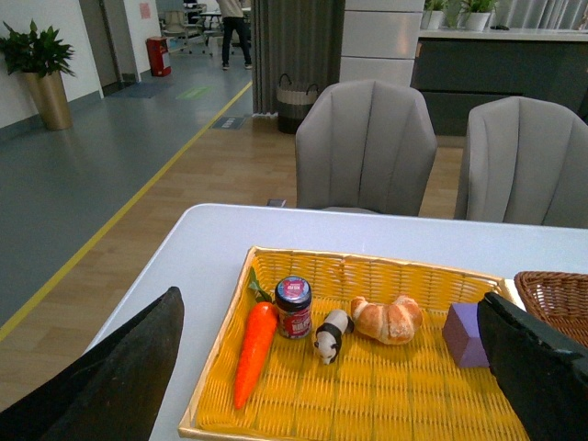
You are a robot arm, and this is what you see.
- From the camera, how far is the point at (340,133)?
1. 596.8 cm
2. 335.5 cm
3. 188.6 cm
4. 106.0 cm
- 4. 106.0 cm
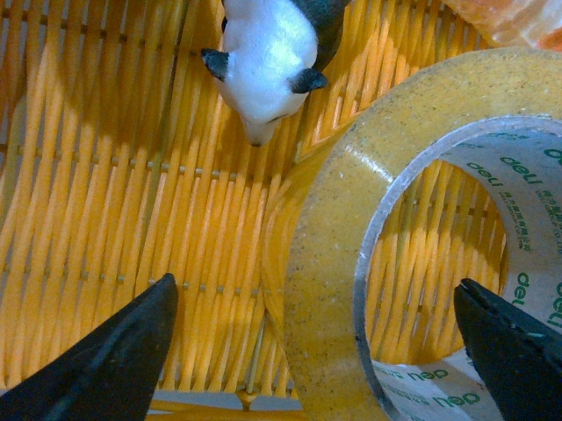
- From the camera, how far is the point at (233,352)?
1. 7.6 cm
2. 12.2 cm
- 2. 12.2 cm
